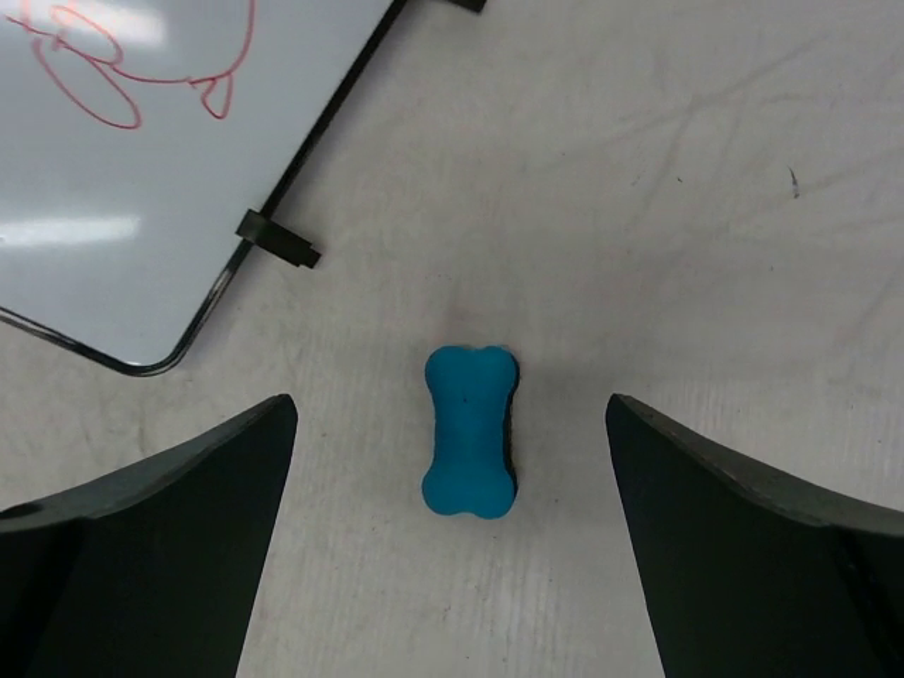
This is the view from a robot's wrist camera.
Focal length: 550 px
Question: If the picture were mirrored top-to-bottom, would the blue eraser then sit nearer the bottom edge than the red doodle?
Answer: no

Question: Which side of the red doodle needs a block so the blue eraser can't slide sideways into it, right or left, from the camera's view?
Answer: right

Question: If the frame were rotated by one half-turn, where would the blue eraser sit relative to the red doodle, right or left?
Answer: left

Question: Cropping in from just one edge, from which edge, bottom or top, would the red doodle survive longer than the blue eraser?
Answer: bottom

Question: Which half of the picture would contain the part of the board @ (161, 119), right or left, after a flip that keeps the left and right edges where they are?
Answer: left

